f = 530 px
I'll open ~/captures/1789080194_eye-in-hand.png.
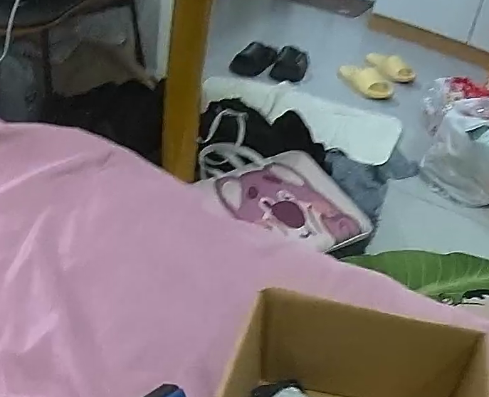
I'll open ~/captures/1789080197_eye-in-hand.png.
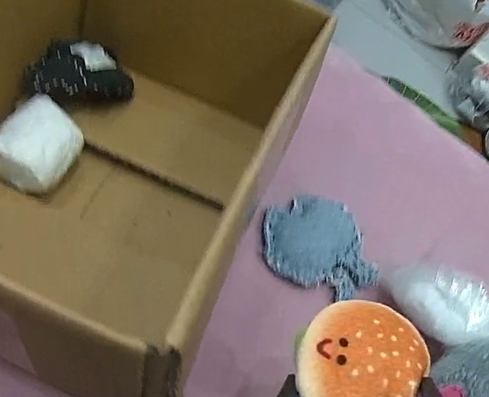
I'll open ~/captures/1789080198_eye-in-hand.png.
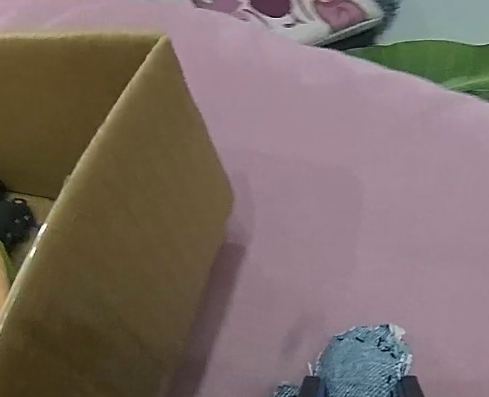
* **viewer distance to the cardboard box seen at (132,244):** 13 cm
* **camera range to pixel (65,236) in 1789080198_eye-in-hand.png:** 11 cm
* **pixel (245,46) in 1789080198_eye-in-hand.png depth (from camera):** 27 cm
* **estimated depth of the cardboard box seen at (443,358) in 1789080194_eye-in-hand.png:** 32 cm
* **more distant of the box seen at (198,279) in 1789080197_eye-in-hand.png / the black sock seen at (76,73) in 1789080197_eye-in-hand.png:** the black sock
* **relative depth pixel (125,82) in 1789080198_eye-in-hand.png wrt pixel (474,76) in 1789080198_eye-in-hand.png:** -70 cm
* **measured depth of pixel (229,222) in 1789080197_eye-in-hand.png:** 16 cm
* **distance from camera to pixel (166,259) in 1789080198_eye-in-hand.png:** 15 cm
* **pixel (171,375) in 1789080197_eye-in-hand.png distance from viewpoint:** 15 cm
